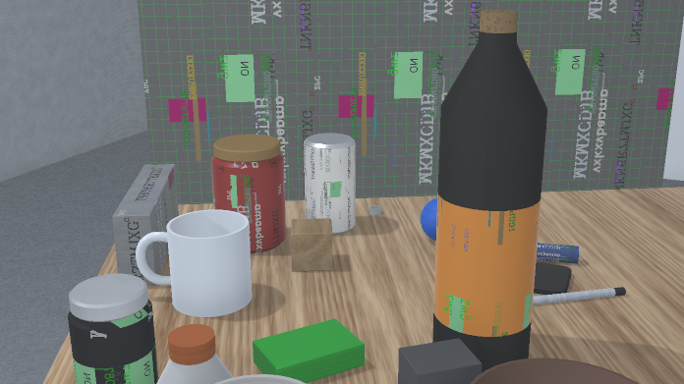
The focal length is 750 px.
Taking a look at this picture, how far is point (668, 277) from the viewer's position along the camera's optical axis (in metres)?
0.851

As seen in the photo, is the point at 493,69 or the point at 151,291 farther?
the point at 151,291

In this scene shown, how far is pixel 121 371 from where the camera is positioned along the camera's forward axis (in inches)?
23.68

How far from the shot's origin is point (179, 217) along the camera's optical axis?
2.622 ft

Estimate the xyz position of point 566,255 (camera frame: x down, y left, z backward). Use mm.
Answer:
(75, -263, -879)

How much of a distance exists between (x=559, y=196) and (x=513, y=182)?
545 millimetres

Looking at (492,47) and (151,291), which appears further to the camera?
(151,291)

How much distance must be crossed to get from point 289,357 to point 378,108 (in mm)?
738

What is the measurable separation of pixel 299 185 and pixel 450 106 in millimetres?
761

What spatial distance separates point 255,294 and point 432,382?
0.910ft

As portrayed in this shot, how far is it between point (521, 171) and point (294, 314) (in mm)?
293

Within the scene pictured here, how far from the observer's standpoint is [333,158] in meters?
0.941

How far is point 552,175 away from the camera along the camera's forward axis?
1391 millimetres

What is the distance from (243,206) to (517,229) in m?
0.381

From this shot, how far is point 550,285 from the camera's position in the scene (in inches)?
32.09

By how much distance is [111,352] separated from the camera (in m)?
0.594

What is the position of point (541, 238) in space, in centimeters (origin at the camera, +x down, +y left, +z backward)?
(5.9, -25.7, -96.4)

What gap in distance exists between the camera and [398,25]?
1.277 m

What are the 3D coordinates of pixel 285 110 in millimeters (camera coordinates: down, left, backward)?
(-142, 98, -1306)

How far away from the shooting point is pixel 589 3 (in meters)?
1.295
